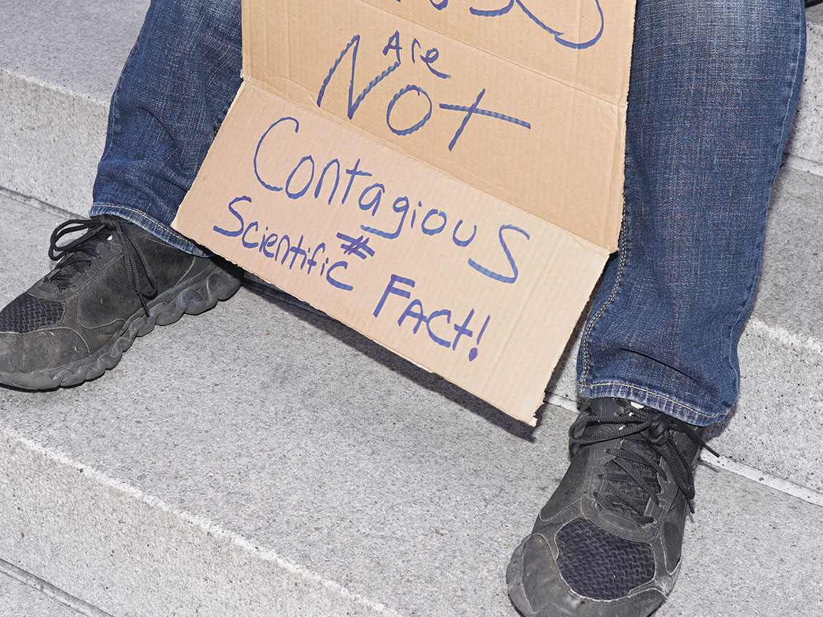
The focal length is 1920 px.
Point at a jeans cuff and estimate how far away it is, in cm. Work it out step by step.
Pixel: (650, 401)
Edges: (580, 382), (722, 420)
Size in pixels = sqrt((722 - 580)**2 + (420 - 382)**2) = 147 px
Physical size ~ 13.7 cm
Distance = focal length * physical size / size in pixels = 1920 * 13.7 / 147 = 178.9 cm
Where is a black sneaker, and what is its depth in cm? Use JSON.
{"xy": [94, 304], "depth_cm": 199.4}
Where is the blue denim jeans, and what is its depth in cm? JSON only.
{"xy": [694, 38], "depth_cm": 173.7}
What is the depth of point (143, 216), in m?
2.022
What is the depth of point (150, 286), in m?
2.044
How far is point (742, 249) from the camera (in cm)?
175.8
